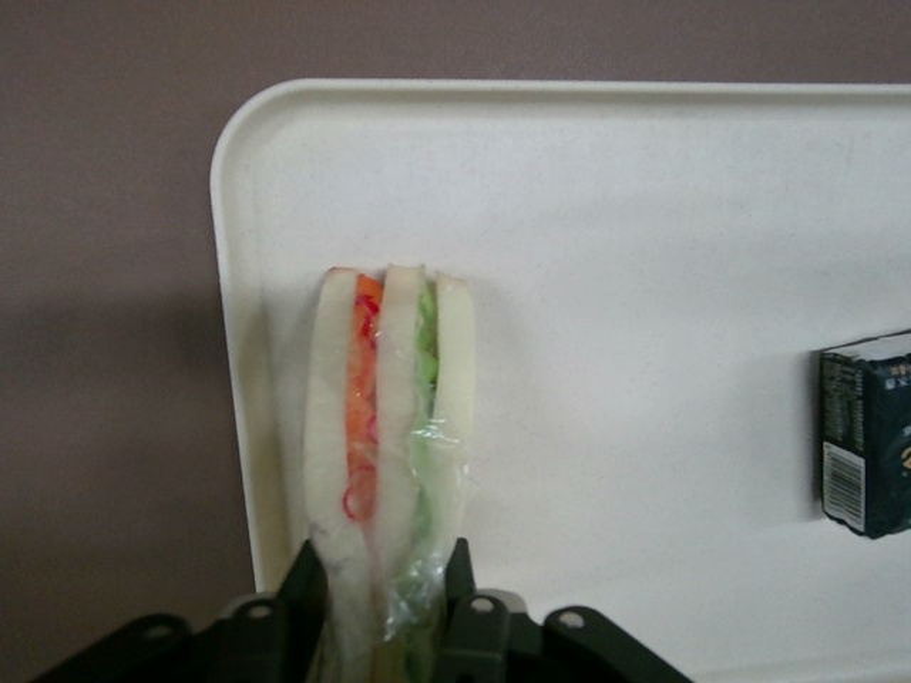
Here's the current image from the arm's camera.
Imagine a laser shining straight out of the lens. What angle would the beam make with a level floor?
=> about 78 degrees
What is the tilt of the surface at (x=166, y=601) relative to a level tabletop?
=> about 0 degrees
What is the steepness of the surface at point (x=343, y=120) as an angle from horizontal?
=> about 4 degrees
